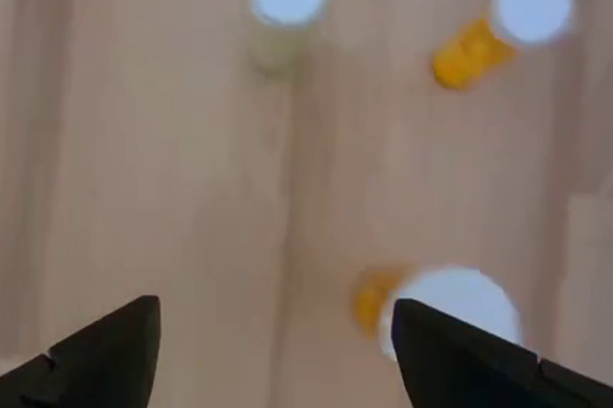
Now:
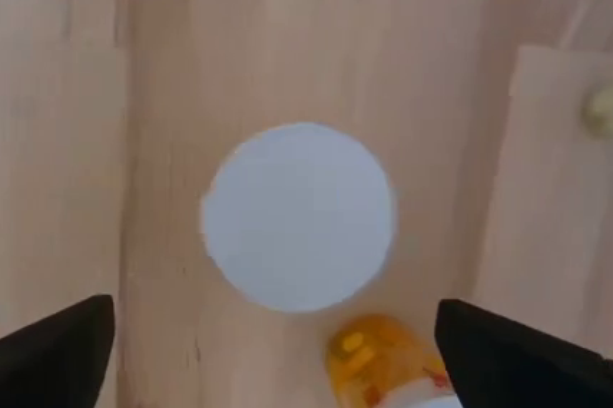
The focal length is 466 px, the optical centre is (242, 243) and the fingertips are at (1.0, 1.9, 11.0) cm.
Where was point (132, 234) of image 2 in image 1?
[285, 330]
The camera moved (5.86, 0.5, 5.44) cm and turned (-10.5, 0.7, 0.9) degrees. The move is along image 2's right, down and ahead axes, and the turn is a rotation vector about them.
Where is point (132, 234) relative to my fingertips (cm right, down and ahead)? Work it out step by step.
In image 1: (285, 330)
Lens distortion: small
Without the rotation = (285, 330) rotated by (10.5, -0.7, -0.9) degrees = (279, 243)
Shift in x = 279 - 132 = 147 px
Pixels from centre = 279 - 242 = 37 px
Depth = (focal length * move right - pixels from centre * move ahead) / shift = (466 * 5.86 - 37 * 5.44) / 147 = (2730.76 - 201.28) / 147 = 2529.48 / 147 = 17.2 cm
Right of the camera = (x - centre x) * depth / focal length = (132 - 242) * 17.2 / 466 = -4.1 cm
Down from the camera = (y - centre y) * depth / focal length = (234 - 243) * 17.2 / 466 = -0.3 cm
Offset = (right, down, depth) - fingertips = (-4.1, -0.3, 17.2) - (1.0, 1.9, 11.0) = (-5.1, -2.2, 6.2) cm
Between the fingers? no
